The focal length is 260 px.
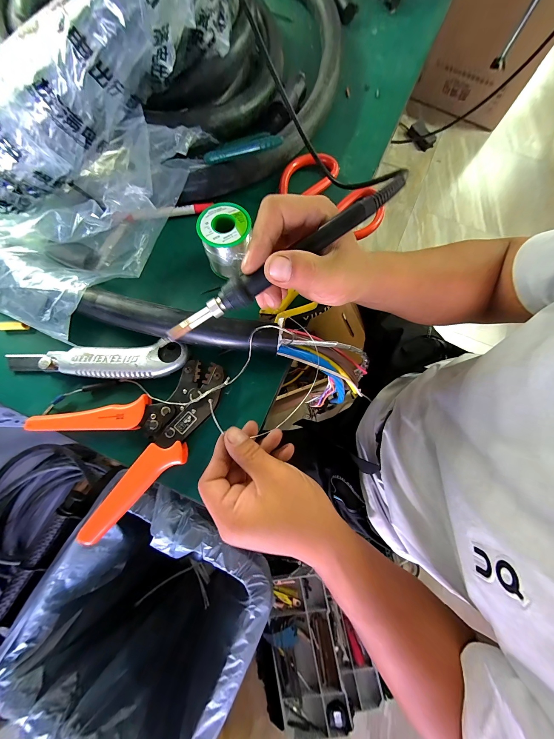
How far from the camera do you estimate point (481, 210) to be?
1.409 meters

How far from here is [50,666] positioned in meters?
0.478

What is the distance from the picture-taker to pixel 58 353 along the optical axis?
0.264m

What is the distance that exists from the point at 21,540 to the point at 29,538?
0.020 metres

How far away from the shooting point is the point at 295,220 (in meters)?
0.174

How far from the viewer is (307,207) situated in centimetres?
17.6

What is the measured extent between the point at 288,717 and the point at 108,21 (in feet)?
4.373

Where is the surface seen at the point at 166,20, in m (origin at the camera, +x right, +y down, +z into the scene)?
(-0.085, -0.268, 0.196)

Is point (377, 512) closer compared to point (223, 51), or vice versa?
point (223, 51)

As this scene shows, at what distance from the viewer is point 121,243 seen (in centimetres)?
29.7

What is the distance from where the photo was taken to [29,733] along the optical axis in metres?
0.423

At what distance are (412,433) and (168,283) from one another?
1.149 feet

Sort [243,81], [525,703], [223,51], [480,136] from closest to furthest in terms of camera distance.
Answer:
1. [525,703]
2. [223,51]
3. [243,81]
4. [480,136]

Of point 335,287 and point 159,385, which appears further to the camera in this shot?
point 159,385

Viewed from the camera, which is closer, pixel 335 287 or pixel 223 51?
pixel 335 287

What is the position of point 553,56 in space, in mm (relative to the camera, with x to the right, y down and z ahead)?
(1610, -1818, 1487)

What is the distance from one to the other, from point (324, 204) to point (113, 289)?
24.4 cm

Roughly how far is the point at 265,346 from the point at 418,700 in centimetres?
31.0

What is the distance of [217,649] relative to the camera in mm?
468

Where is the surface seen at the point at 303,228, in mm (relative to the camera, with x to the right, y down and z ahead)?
(19, -100, 182)

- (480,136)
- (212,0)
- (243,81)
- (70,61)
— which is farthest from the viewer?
(480,136)

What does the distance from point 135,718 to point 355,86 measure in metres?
1.143

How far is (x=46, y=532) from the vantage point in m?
0.484
